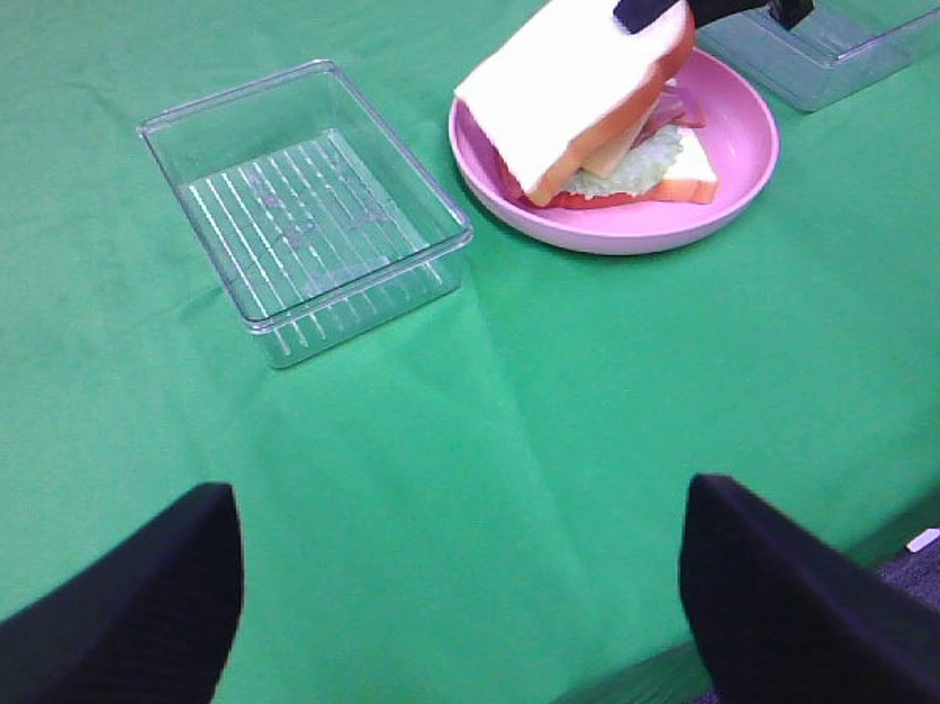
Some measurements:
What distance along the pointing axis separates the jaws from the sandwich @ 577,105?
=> about 353 mm
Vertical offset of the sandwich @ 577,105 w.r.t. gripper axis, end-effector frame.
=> up by 36 mm
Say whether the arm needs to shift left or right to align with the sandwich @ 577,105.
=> right
